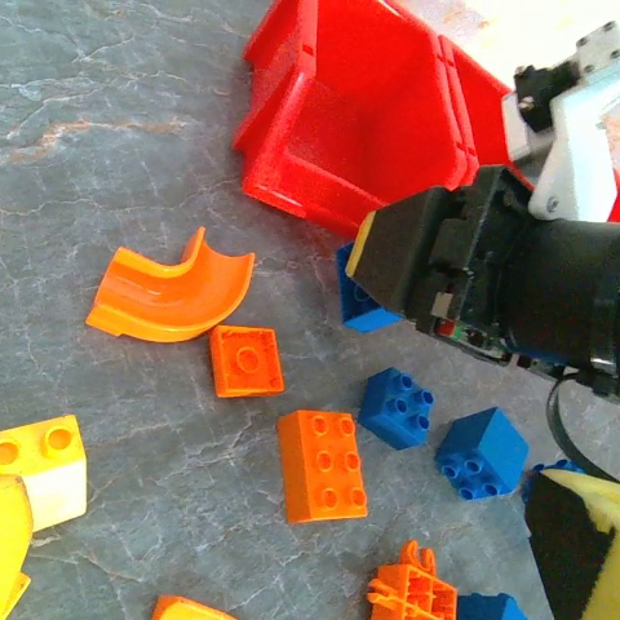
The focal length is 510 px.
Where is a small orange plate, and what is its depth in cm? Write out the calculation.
Position in the image: (244, 361)
Edge pixels: (241, 325), (250, 396)
Size in pixels = √((250 − 241)² + (396 − 325)²) = 72 px
Actual size ≈ 3.4 cm
Depth = focal length × actual size / size in pixels = 510 × 3.4 / 72 = 24.1 cm
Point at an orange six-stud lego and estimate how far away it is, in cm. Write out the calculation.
Position in the image: (320, 466)
Edge pixels: (318, 410), (327, 520)
Size in pixels = √((327 − 318)² + (520 − 410)²) = 110 px
Actual size ≈ 4.7 cm
Depth = focal length × actual size / size in pixels = 510 × 4.7 / 110 = 21.8 cm
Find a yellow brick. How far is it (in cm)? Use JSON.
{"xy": [31, 466], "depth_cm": 15.6}
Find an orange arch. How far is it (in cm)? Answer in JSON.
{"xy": [171, 291], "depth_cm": 23.1}
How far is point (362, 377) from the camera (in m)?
0.290
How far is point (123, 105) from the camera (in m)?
0.280
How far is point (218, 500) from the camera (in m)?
0.215
